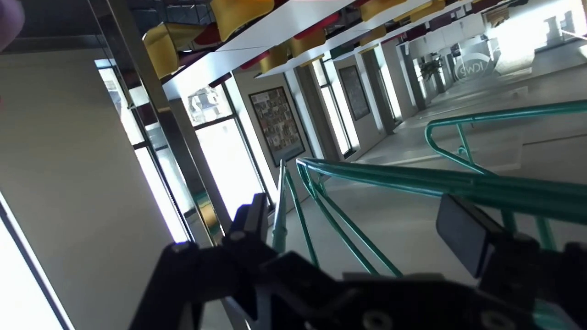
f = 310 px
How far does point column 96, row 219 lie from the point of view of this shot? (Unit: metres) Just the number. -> 3.0
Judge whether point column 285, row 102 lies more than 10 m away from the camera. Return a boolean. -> false
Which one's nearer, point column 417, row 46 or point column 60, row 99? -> point column 60, row 99
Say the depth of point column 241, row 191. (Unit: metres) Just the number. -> 4.8
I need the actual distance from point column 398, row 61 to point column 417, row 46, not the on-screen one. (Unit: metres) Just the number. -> 0.6
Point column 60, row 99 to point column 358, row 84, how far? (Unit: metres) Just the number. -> 5.7
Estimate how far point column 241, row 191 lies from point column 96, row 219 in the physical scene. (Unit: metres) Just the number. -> 2.1
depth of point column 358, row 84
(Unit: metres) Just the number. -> 7.1
